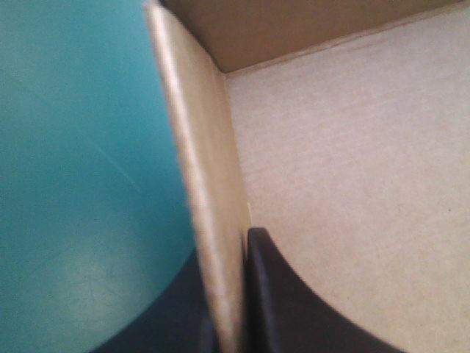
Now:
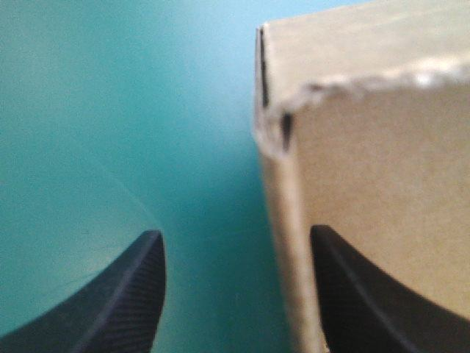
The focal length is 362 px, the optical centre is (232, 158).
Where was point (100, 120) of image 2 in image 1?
[86, 100]
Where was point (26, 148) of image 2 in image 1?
[24, 124]
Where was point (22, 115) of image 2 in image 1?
[21, 96]
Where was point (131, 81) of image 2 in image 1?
[112, 67]
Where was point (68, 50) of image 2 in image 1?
[60, 42]
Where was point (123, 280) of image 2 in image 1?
on the gripper
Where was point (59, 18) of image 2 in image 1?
[52, 16]
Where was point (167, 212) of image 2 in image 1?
[142, 174]
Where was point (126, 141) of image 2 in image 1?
[108, 116]
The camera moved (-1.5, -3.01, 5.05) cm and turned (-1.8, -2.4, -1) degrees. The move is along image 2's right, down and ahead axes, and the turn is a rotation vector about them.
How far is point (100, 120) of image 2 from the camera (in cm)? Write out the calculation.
In image 1: (86, 100)
Lens distortion: small
With the camera's turn undone = (86, 100) rotated by (1.8, 2.4, 1) degrees = (104, 87)
Disparity in y = 87 - 120 = -33 px
Pixels from centre = 87 - 158 = -71 px
Depth = (focal length × move down - pixels from centre × move ahead) / disparity = (362 × (-3.01) - (-71) × 5.05) / (-33) = (-1089.62 - (-358.55)) / (-33) = -731.07 / (-33) = 22.2 cm
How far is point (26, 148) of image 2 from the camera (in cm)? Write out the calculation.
In image 1: (24, 124)
Lens distortion: small
With the camera's turn undone = (24, 124) rotated by (1.8, 2.4, 1) degrees = (44, 110)
Disparity in y = 110 - 148 = -38 px
Pixels from centre = 110 - 158 = -48 px
Depth = (focal length × move down - pixels from centre × move ahead) / disparity = (362 × (-3.01) - (-48) × 5.05) / (-38) = (-1089.62 - (-242.4)) / (-38) = -847.22 / (-38) = 22.3 cm
